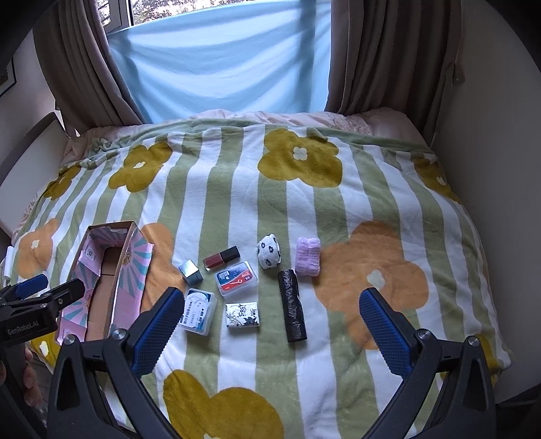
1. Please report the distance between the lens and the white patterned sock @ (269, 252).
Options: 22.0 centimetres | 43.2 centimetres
43.2 centimetres
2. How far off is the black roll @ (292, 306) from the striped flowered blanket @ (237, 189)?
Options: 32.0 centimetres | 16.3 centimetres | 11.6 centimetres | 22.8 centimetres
32.0 centimetres
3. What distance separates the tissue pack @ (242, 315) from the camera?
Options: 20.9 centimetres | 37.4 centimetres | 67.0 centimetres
37.4 centimetres
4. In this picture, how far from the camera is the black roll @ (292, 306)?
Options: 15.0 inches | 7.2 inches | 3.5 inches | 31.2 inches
15.0 inches
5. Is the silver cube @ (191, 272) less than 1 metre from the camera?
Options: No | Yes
Yes
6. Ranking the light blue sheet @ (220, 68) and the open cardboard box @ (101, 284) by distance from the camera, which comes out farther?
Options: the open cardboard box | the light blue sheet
the light blue sheet
